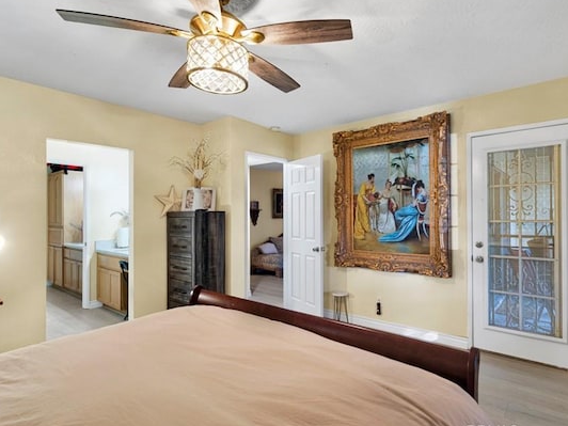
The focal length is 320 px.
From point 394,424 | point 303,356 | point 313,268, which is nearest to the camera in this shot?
point 394,424

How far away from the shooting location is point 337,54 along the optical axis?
232 cm

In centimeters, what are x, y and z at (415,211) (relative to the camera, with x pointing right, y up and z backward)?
(141, 1, -343)

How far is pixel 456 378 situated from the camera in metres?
1.20

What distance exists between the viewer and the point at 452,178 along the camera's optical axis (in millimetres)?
3264

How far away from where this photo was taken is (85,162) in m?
4.66

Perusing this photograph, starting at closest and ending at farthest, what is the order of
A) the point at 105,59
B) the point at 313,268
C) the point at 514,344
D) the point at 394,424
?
the point at 394,424
the point at 105,59
the point at 514,344
the point at 313,268

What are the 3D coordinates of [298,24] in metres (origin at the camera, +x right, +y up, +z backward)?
(0.07, 0.87, -1.49)

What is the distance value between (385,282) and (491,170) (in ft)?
5.20

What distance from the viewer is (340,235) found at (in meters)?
4.04

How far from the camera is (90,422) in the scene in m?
0.90

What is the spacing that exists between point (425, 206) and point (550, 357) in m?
1.66

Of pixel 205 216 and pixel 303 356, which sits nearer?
pixel 303 356

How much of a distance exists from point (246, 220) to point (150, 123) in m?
1.53

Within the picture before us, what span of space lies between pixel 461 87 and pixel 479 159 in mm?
718

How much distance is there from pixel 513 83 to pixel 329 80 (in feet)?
5.36

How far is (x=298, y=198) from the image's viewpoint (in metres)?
4.25

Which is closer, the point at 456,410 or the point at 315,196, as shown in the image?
the point at 456,410

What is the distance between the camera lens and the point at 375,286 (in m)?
3.77

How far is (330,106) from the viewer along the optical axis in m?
3.40

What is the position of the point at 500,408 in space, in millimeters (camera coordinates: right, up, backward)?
(1475, -1331, -2178)

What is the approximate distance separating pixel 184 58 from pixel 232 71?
3.47 feet

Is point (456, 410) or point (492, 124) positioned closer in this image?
point (456, 410)
